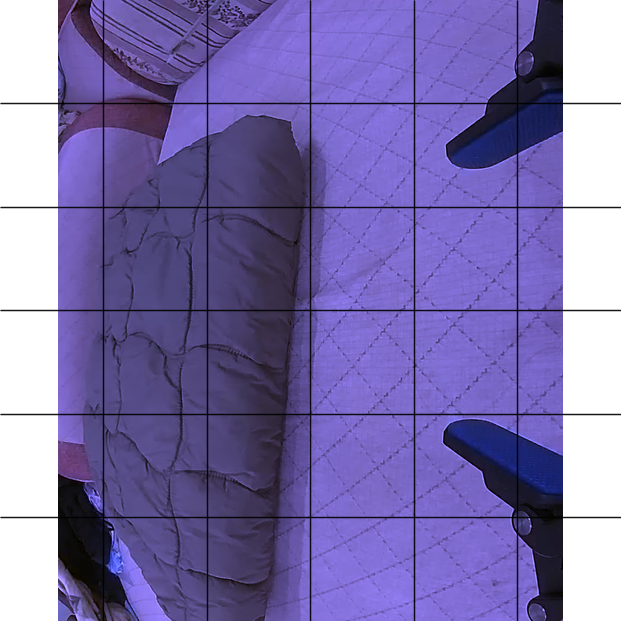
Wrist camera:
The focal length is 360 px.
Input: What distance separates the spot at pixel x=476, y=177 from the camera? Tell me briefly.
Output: I'd say 197 mm.
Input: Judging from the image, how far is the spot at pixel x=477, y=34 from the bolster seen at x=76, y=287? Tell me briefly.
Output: That's roughly 700 mm.
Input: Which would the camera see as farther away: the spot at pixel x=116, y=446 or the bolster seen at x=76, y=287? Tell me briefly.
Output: It would be the bolster seen at x=76, y=287.
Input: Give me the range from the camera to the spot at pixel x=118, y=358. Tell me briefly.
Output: Looks like 318 mm.
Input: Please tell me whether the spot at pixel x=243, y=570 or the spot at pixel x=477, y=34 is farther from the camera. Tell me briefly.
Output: The spot at pixel x=243, y=570, it's more distant.
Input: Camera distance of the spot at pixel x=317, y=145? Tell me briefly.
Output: Around 305 mm.
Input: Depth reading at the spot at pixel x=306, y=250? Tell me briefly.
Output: It's roughly 298 mm from the lens.
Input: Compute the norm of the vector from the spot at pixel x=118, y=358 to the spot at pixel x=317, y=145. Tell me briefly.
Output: Estimated: 282 mm.
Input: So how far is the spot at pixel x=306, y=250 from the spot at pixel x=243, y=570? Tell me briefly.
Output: Approximately 278 mm.
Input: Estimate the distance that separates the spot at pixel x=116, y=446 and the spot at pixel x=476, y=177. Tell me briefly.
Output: roughly 385 mm
